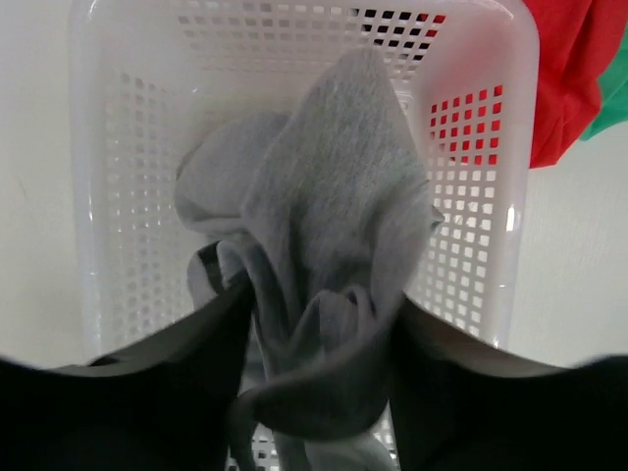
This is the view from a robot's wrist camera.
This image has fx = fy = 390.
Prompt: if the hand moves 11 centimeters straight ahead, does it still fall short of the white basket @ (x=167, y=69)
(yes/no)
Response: Yes

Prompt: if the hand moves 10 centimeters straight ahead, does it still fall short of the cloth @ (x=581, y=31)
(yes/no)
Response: Yes

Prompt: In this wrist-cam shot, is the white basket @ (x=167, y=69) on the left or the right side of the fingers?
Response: Left

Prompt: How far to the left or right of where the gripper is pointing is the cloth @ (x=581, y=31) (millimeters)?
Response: Right: 179 millimeters

